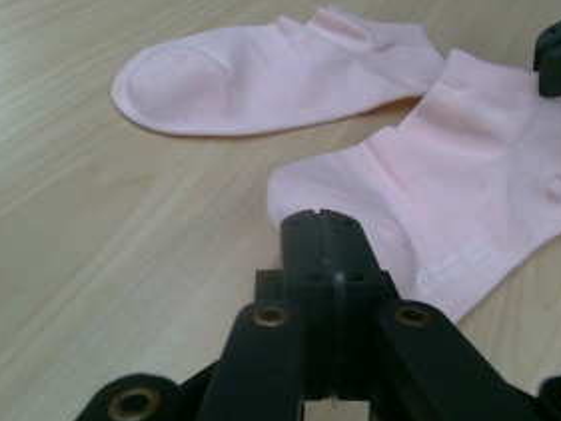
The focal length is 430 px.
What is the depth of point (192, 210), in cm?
17.7
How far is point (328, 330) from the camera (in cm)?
8.0
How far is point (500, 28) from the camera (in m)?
0.309
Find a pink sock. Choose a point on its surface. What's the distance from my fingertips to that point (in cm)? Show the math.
Where the fingertips would meet: pixel (315, 244), depth: about 11.2 cm
Pink sock: pixel (464, 184), depth: about 18.6 cm
Ahead = object depth - fingertip depth = 18.6 - 11.2 = 7.4 cm
Right of the fingertips: about 7.2 cm
Down from the fingertips: about -2.1 cm
Distance = sqrt(ahead^2 + right^2 + down^2) = sqrt(7.4^2 + 7.2^2 + (-2.1)^2) = 10.5 cm
